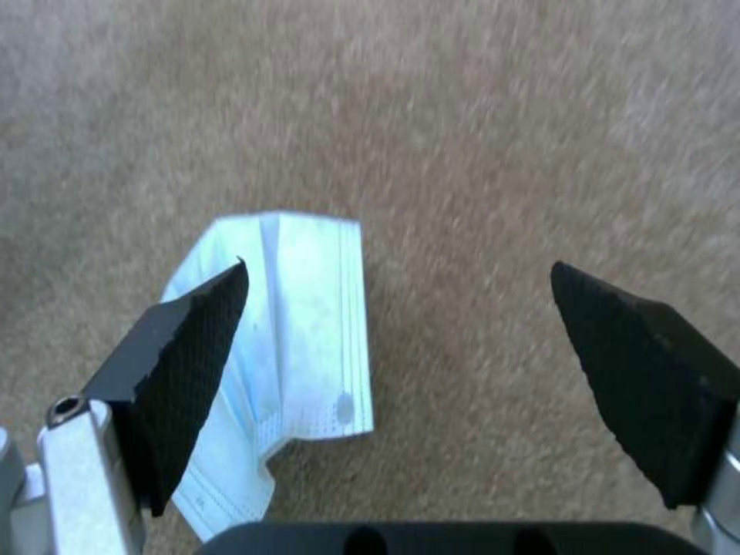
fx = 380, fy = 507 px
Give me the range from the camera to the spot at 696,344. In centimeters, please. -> 8.0 cm
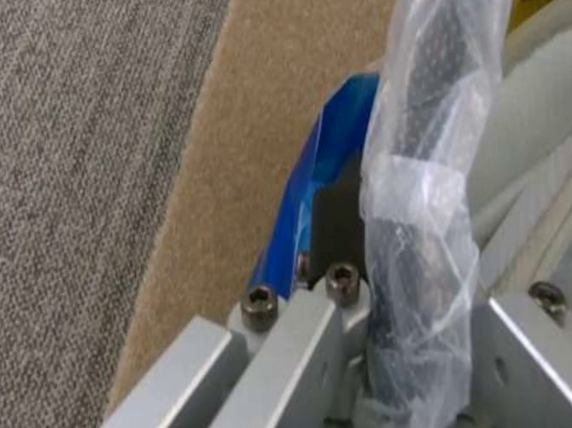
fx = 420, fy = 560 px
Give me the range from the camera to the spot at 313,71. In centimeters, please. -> 40.0 cm
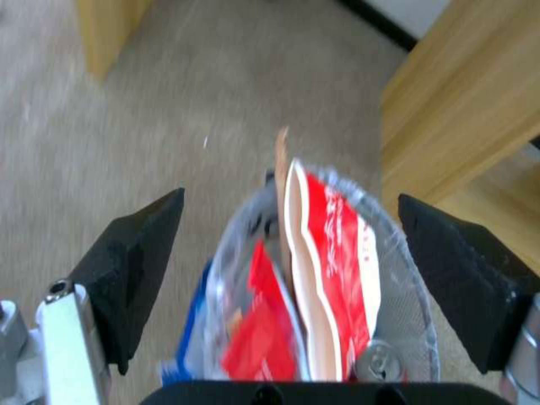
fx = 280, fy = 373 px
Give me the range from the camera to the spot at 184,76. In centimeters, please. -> 60.4 cm
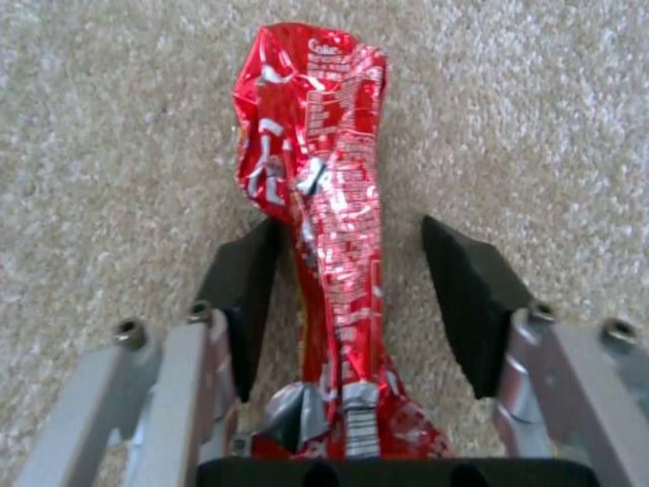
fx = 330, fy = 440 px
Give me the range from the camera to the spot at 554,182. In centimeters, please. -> 14.1 cm
